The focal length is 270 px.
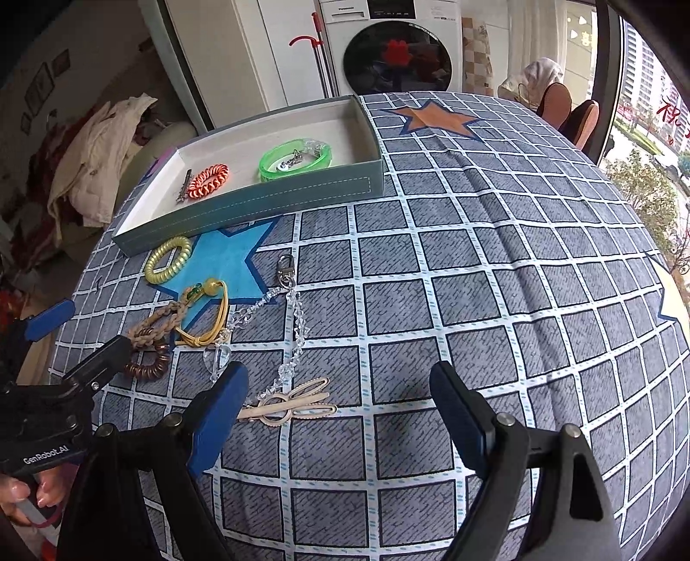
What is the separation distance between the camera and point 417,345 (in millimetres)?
139

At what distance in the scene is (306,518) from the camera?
97mm

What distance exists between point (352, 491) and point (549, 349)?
136 mm

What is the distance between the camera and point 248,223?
0.724 ft

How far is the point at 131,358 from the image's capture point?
0.539 ft

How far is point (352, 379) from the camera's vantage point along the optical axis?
5.31 inches

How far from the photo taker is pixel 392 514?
0.093m

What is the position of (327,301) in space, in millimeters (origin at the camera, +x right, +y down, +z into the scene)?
(-6, 4, 163)

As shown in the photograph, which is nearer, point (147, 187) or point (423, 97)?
point (147, 187)

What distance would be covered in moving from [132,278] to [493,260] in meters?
0.327

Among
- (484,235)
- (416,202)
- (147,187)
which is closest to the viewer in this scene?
(484,235)

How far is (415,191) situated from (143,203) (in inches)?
12.82

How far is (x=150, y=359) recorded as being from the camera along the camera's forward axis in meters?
0.162

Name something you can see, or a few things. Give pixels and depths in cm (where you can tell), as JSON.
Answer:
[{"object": "crystal bead chain", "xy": [298, 319]}, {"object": "beige hair clip", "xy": [293, 404], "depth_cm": 13.0}]

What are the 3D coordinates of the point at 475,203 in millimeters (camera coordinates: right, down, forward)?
(115, -76, 191)

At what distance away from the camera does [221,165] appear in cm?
27.0

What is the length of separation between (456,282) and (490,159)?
180 mm

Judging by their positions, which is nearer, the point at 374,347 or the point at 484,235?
the point at 374,347
